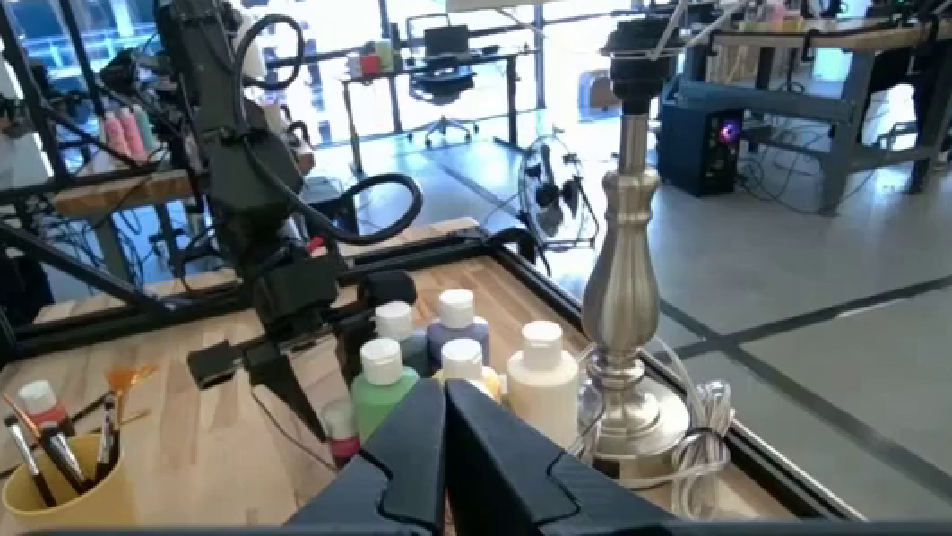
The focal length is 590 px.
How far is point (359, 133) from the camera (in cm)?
455.8
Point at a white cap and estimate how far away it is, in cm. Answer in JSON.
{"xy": [379, 350], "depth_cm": 39.7}
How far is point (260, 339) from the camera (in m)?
0.437
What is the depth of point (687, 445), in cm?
45.8
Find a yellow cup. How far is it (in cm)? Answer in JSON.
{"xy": [101, 508], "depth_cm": 40.5}
